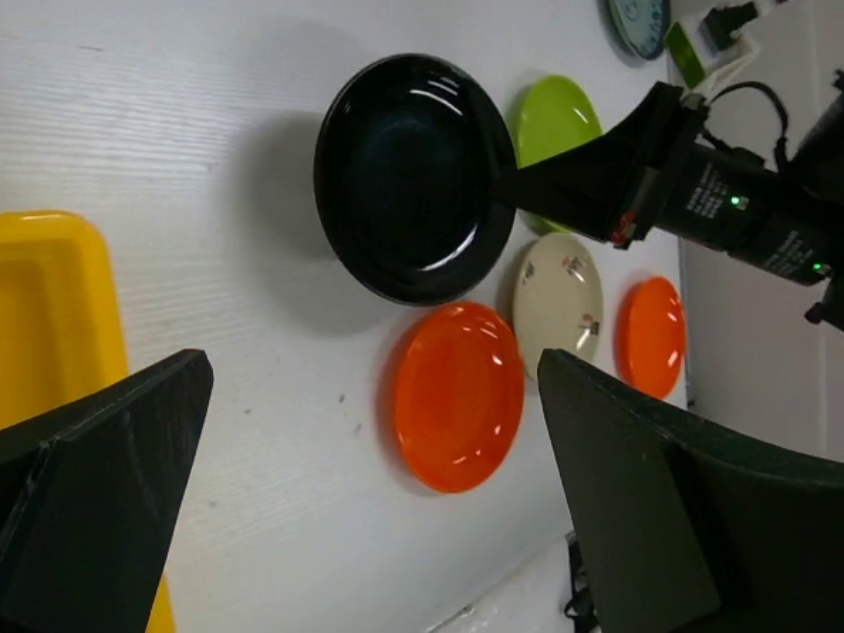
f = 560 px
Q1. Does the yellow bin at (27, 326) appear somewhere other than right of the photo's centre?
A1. Yes

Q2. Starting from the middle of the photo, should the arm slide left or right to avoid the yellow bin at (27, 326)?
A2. Right

